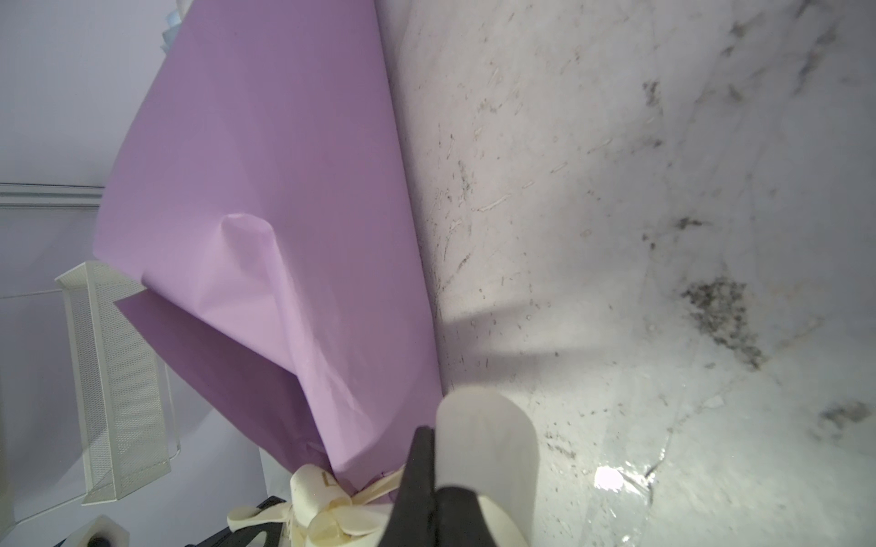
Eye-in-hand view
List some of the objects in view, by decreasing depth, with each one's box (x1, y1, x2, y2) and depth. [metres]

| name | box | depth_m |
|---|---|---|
| white mesh basket | [56, 261, 170, 505] | 0.448 |
| purple paper sheet | [94, 0, 441, 488] | 0.128 |

